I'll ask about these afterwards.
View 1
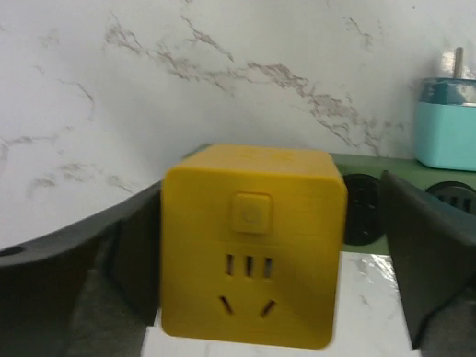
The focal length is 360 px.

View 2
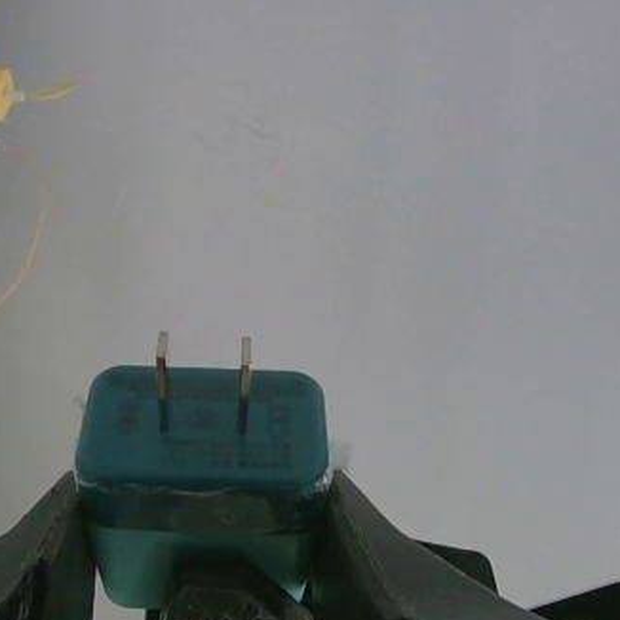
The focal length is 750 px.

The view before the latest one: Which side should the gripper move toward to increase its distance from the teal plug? left
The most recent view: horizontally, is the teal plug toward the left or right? left
